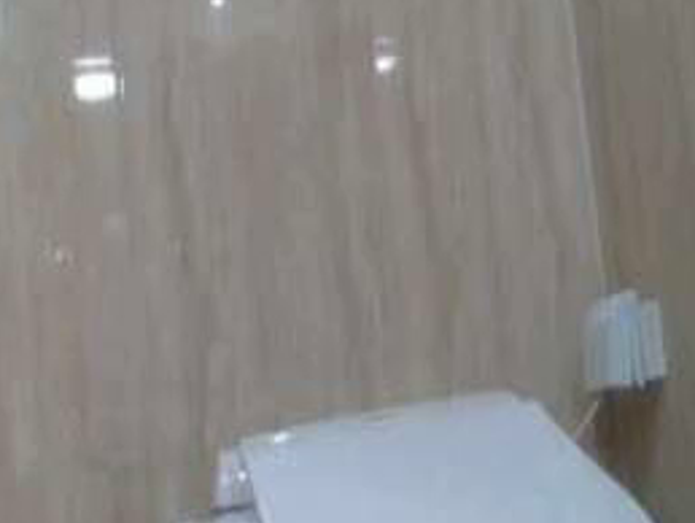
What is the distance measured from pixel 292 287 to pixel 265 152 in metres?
0.17

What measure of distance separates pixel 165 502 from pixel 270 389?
213 millimetres

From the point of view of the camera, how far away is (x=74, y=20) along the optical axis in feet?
4.67

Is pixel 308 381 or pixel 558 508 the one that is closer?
pixel 558 508

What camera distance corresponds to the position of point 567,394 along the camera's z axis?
4.964ft

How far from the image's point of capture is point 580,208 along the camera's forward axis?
61.95 inches

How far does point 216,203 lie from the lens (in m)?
1.43

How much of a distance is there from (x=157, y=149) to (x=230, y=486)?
1.522 ft

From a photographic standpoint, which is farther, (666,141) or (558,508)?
(666,141)

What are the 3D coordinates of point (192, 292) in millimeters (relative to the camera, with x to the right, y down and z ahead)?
(-248, 37, 1395)

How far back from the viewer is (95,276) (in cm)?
136.3

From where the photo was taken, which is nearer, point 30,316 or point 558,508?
point 558,508

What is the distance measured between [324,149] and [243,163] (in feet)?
0.45

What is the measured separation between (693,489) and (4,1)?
1.21 m

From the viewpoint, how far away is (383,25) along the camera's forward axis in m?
1.55

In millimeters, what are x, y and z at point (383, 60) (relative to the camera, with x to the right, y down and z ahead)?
(60, -256, 1539)

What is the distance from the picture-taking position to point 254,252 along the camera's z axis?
143.1 cm

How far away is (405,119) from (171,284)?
0.45 m

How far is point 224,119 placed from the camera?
1456mm

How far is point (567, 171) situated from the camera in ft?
5.18

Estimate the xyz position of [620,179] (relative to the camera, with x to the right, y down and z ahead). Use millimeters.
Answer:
(448, -99, 1495)
